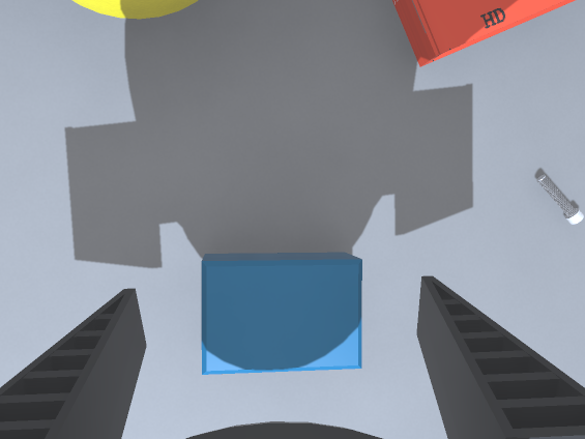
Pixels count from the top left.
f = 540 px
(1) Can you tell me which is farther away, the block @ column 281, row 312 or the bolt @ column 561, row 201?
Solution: The bolt.
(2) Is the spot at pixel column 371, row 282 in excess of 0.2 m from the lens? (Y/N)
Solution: N.
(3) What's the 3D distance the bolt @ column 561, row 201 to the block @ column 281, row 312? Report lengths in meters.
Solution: About 0.094 m.
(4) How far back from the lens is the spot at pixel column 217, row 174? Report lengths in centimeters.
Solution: About 15.4 cm.
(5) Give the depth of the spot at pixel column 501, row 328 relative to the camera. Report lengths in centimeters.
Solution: About 10.3 cm.
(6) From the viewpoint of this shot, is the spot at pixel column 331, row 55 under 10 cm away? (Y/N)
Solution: N.
